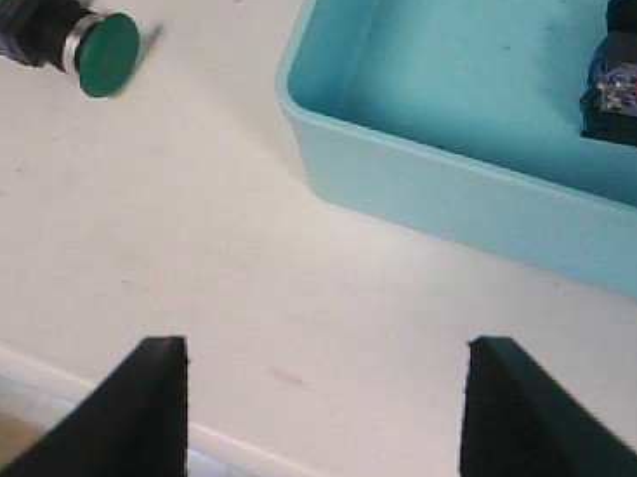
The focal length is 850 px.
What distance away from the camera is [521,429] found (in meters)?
0.091

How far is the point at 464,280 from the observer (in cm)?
35.2

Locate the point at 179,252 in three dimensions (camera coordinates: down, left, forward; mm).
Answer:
(6, 58, 357)

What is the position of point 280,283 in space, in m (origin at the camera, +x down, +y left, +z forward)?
(0.019, 0.016, 0.352)

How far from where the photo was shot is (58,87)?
37.9cm

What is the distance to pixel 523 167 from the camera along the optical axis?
362 mm

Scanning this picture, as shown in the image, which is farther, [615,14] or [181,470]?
[615,14]

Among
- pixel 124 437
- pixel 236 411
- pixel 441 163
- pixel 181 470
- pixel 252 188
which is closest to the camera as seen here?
pixel 124 437

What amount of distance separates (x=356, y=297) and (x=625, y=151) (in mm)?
133

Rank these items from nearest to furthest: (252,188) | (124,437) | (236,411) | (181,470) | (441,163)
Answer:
1. (124,437)
2. (181,470)
3. (441,163)
4. (236,411)
5. (252,188)

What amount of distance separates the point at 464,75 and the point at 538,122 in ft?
0.127

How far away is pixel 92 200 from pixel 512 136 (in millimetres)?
182

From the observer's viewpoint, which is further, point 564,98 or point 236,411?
point 564,98

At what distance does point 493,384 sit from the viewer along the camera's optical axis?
0.101 meters

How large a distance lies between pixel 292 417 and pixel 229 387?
0.090 feet

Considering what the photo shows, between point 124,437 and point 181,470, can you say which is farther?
point 181,470

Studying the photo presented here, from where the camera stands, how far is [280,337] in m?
0.346

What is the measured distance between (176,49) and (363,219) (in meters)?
0.118

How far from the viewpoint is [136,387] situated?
9.8cm

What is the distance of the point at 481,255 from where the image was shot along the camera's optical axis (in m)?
0.355

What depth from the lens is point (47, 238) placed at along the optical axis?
1.175 ft

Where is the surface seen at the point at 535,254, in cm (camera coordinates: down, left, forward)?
(0.6, -8.4, 33.0)

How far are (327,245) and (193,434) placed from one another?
0.302 feet
